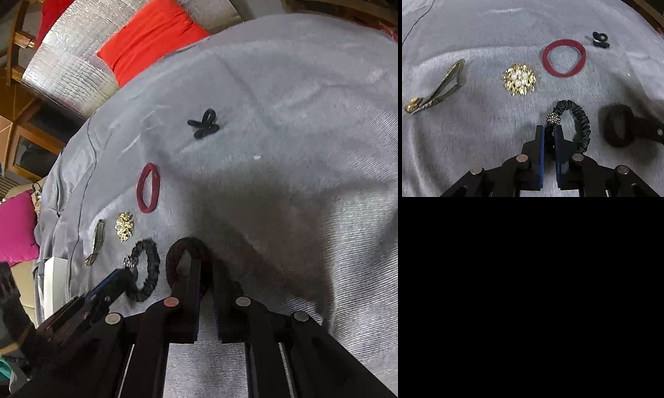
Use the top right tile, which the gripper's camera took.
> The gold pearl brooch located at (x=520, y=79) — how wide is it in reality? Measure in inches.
I'd estimate 1.5 in.
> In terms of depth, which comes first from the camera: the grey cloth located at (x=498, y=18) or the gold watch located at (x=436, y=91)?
The gold watch is nearer.
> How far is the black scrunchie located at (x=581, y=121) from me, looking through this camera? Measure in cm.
Its depth is about 14.1 cm.
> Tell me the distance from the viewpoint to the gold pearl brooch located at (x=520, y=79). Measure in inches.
The gold pearl brooch located at (x=520, y=79) sits about 6.1 in away.
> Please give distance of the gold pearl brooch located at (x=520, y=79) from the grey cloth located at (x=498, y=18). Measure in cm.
roughly 14.5 cm
